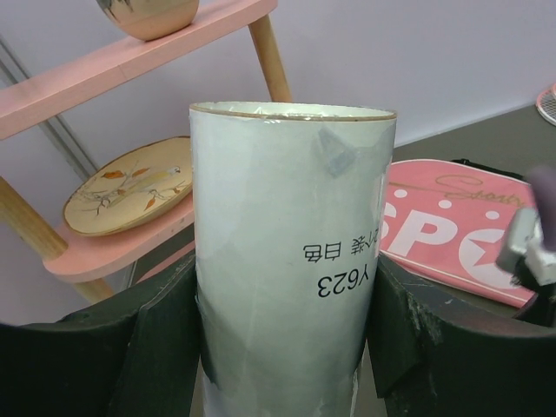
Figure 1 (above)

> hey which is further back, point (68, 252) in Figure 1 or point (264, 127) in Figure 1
Point (68, 252) in Figure 1.
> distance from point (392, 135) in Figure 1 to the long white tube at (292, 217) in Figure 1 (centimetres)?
3.4 cm.
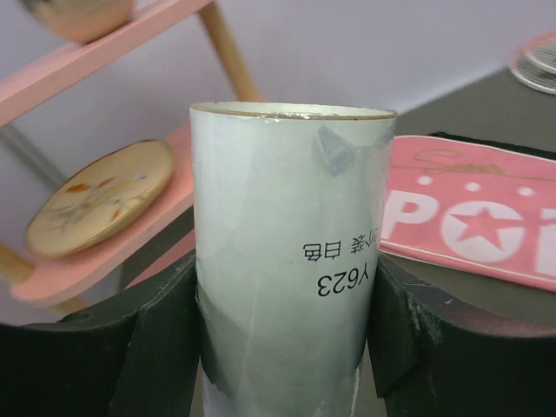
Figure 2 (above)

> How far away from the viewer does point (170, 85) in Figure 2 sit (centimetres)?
61.1 cm.
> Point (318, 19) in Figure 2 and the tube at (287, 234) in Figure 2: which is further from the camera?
Point (318, 19) in Figure 2.
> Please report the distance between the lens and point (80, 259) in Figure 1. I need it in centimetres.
37.8 cm.
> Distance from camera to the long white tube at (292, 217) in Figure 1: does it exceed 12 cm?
No.
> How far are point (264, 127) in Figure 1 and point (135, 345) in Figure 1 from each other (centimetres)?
5.5 cm.
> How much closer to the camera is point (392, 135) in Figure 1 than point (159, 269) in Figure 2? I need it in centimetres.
47.8 cm.
